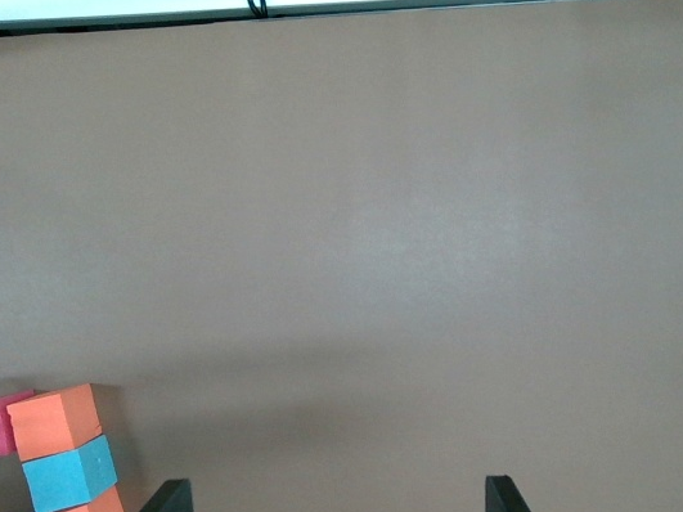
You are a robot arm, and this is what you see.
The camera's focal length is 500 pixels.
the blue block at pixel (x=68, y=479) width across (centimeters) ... 5.6
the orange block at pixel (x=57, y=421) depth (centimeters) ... 52.5
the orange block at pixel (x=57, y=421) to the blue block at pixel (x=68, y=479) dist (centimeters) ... 6.3
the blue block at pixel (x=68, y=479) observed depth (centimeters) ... 52.4
